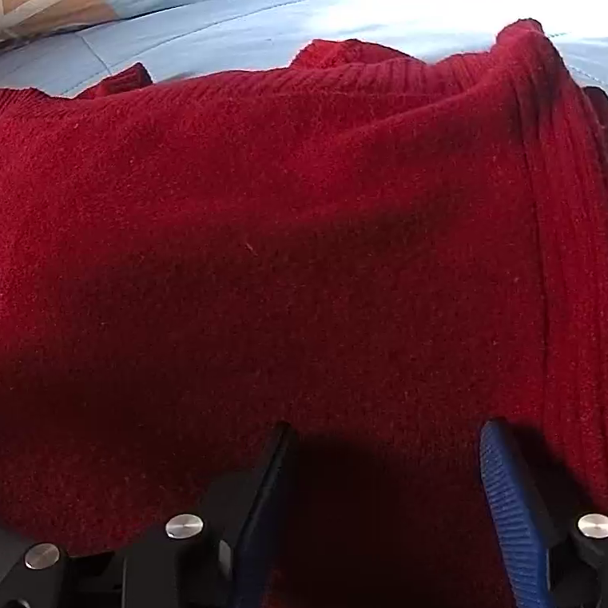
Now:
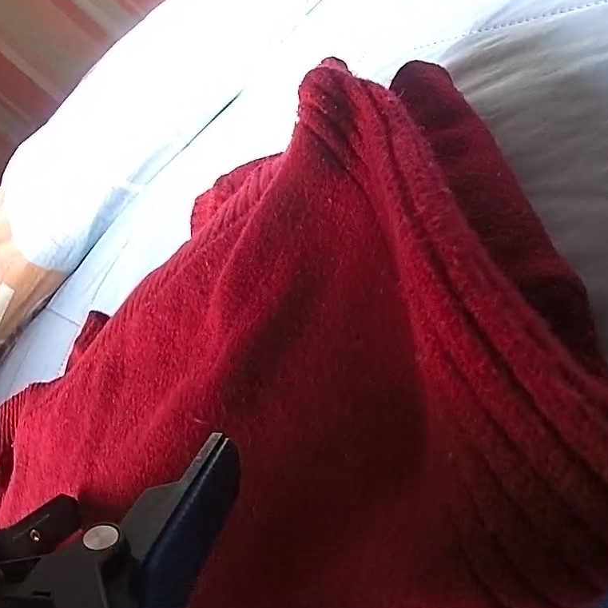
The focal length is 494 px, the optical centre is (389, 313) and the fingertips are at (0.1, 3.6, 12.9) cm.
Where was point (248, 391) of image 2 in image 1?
[321, 258]
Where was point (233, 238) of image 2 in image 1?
[371, 112]
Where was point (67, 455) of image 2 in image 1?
[44, 183]
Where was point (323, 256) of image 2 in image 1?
[462, 198]
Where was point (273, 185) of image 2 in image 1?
[450, 106]
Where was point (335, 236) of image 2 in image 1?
[483, 190]
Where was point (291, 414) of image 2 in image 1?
[356, 310]
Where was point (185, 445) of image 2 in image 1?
[218, 261]
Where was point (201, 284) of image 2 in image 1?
[301, 122]
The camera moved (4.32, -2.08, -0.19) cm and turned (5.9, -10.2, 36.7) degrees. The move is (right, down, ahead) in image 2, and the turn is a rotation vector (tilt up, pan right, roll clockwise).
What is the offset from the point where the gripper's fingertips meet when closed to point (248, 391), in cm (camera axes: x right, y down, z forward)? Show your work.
Same point in image 1: (321, 258)
Lens distortion: small
With the camera's turn undone = (321, 258) rotated by (-5.9, 10.2, -36.7) degrees = (400, 330)
Disparity in x = 400 - 248 = 152 px
Pixels from centre = 400 - 389 = 11 px
Depth = (focal length · move right - pixels from centre · move ahead) / disparity = (494 · 4.32 - 11 · (-0.19)) / 152 = (2134.08 - (-2.09)) / 152 = 2136.17 / 152 = 14.1 cm
Right of the camera = (x - centre x) · depth / focal length = (248 - 389) · 14.1 / 494 = -4.0 cm
Down from the camera = (y - centre y) · depth / focal length = (391 - 313) · 14.1 / 494 = 2.2 cm
Offset = (right, down, depth) - fingertips = (-4.0, 2.2, 14.1) - (0.1, 3.6, 12.9) = (-4.1, -1.4, 1.2) cm
Between the fingers? maybe
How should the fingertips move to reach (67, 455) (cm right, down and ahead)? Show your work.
Same point in image 1: (44, 183)
Lens distortion: large, but it has little effect on this depth
With the camera's turn undone = (44, 183) rotated by (-5.9, 10.2, -36.7) degrees = (164, 425)
Disparity in x = 164 - 67 = 97 px
Pixels from centre = 164 - 389 = -225 px
Depth = (focal length · move right - pixels from centre · move ahead) / disparity = (494 · 4.32 - (-225) · (-0.19)) / 97 = (2134.08 - 42.75) / 97 = 2091.33 / 97 = 21.6 cm
Right of the camera ≈ -17.3 cm
Down from the camera ≈ 7.6 cm
Offset = (right, down, depth) - fingertips = (-17.3, 7.6, 21.6) - (0.1, 3.6, 12.9) = (-17.4, 4.0, 8.7) cm
Between the fingers? no
